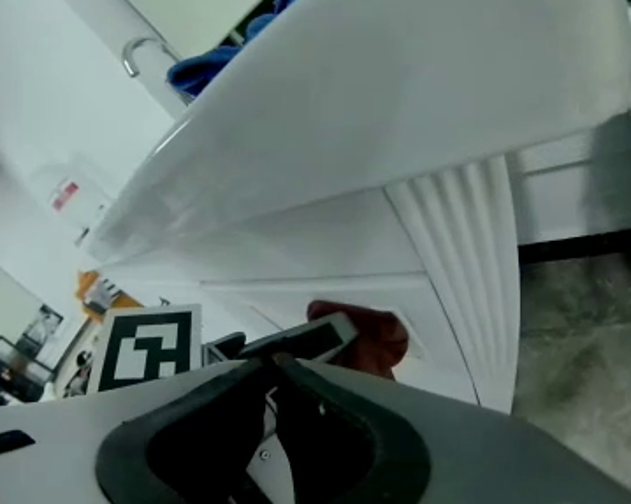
<question>Find the depth of the point at x=95, y=36.</question>
<answer>48.3 cm.</answer>
<question>Say the depth of the point at x=350, y=181.</question>
<answer>7.1 cm.</answer>
<question>Which has the lower depth value, the point at x=373, y=387 or the point at x=377, y=288?</question>
<answer>The point at x=373, y=387.</answer>
<question>From this vantage point, how far off is the point at x=261, y=225?</question>
<answer>18.5 cm.</answer>
<question>I'd like the distance from the camera to the point at x=185, y=57.</question>
<answer>67.9 cm.</answer>
<question>In this picture, how far from the camera is the point at x=71, y=167?</question>
<answer>107.9 cm.</answer>
